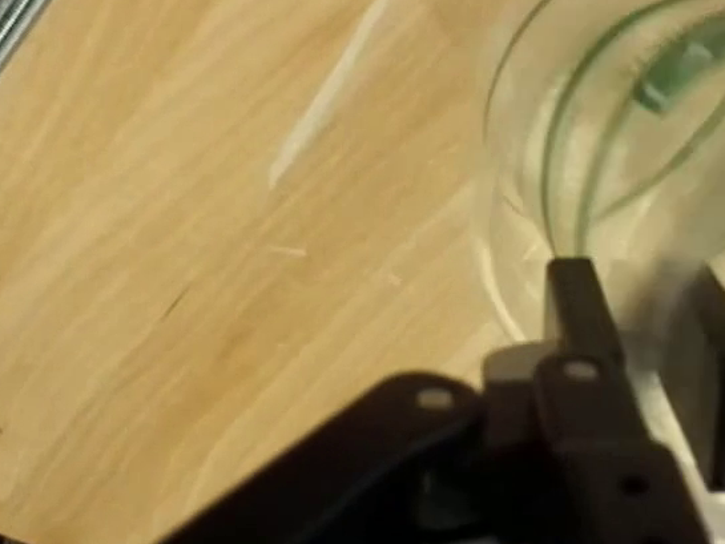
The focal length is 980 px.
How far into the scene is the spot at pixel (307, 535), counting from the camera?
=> 9.5 centimetres
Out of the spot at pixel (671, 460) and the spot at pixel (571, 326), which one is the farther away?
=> The spot at pixel (571, 326)
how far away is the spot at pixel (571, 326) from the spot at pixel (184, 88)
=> 16.2 centimetres
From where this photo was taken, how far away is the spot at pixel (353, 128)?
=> 27.9 centimetres
